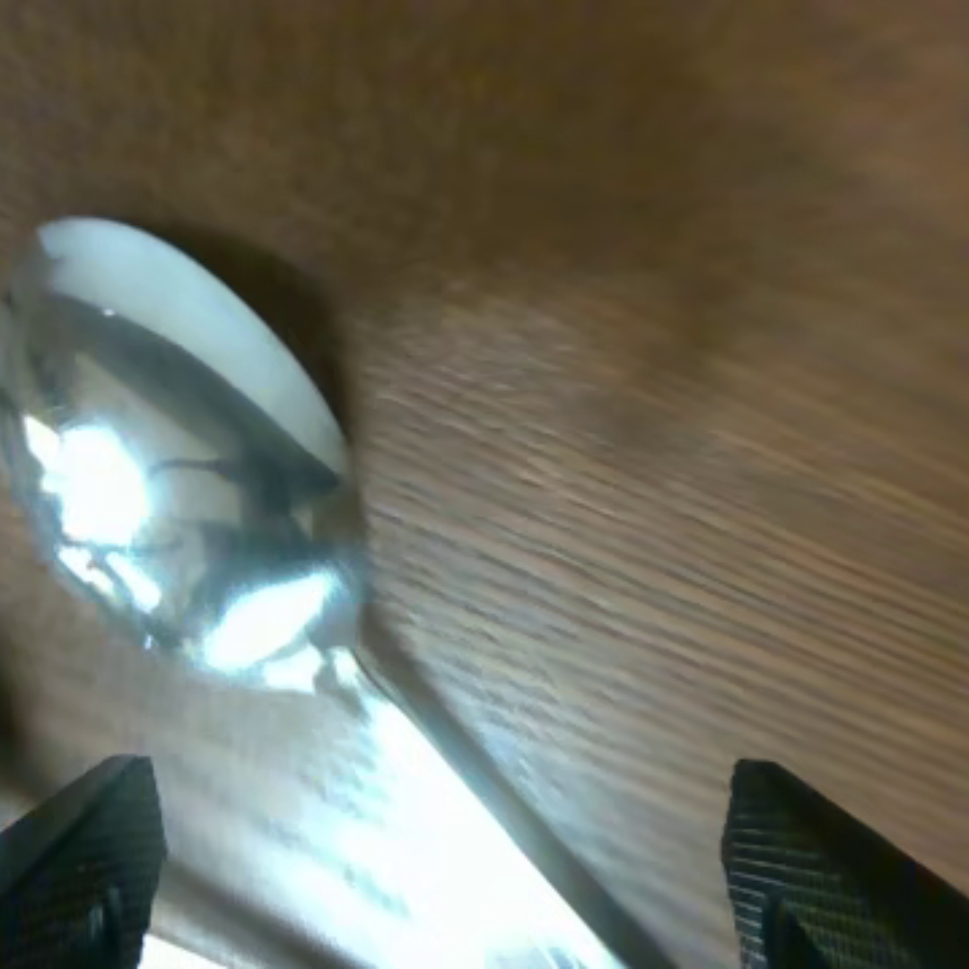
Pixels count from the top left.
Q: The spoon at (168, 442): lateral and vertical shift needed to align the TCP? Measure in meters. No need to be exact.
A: The move is 0.03 metres to the left and 0.03 metres up.
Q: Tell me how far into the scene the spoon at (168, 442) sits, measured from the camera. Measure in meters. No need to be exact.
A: Looks like 0.10 metres.
